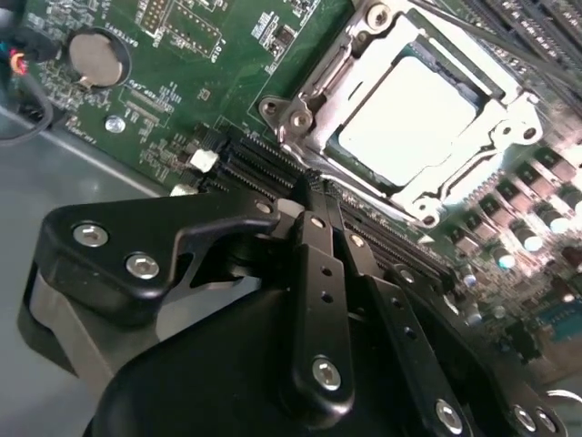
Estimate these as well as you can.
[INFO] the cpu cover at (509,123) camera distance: 14.3 cm
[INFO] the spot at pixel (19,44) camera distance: 12.7 cm
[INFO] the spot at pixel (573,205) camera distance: 16.2 cm
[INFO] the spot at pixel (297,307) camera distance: 7.6 cm
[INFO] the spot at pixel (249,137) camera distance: 15.8 cm
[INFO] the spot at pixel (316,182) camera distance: 15.1 cm
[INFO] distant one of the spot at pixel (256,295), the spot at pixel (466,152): the spot at pixel (466,152)
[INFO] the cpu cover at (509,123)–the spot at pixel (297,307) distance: 12.3 cm
